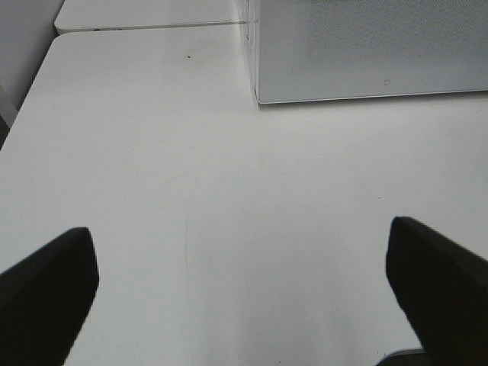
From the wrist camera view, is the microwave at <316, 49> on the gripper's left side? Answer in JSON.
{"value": false}
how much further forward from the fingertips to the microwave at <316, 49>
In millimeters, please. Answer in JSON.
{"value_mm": 398}
